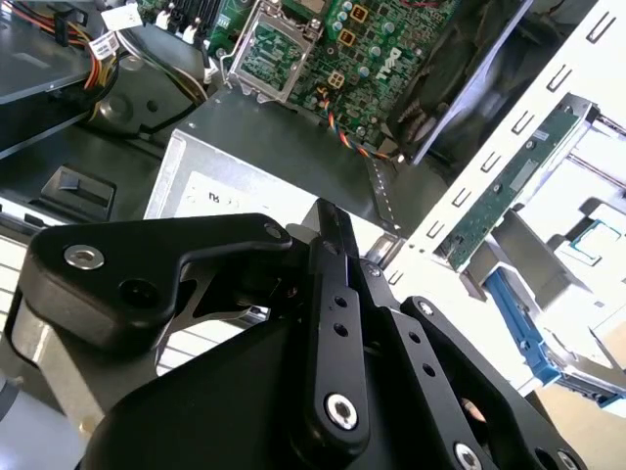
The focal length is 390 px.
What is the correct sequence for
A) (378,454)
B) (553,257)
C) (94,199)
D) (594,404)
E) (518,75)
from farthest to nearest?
(594,404) → (553,257) → (94,199) → (518,75) → (378,454)

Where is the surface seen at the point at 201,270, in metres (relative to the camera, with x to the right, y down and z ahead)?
(-0.026, 0.009, 0.091)

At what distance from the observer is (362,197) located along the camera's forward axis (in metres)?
0.25

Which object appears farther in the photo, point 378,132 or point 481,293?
point 378,132

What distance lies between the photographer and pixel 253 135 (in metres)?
0.24

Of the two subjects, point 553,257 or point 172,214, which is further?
point 553,257

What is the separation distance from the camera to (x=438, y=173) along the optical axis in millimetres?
215

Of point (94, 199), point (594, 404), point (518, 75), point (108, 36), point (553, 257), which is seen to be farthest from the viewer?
point (594, 404)

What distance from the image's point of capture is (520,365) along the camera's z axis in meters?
0.52

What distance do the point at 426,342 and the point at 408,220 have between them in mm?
148

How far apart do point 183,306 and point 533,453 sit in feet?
0.26

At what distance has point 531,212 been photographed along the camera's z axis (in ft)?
1.27

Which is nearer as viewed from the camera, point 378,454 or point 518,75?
point 378,454

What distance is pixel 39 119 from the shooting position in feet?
0.83

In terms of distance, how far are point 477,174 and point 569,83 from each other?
2.12 inches

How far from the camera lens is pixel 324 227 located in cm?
13.4

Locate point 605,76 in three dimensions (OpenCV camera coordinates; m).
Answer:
(0.251, -0.134, 0.327)

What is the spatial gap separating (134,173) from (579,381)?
40.6 centimetres

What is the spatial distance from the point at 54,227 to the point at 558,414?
2362 mm

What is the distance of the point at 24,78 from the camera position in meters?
0.24

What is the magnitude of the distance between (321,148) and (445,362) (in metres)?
0.21

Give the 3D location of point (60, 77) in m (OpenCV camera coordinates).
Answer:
(-0.173, -0.107, 0.262)

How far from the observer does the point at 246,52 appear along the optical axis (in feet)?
0.98
